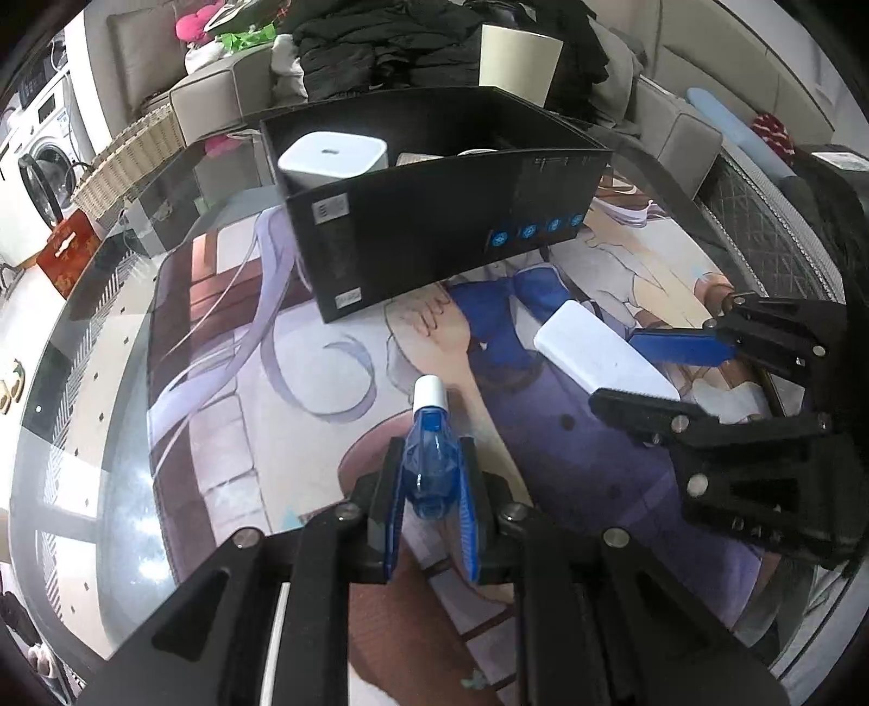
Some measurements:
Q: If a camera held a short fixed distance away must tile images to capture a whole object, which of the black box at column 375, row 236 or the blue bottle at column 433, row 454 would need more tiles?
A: the black box
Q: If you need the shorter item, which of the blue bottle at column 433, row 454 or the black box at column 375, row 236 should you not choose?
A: the black box
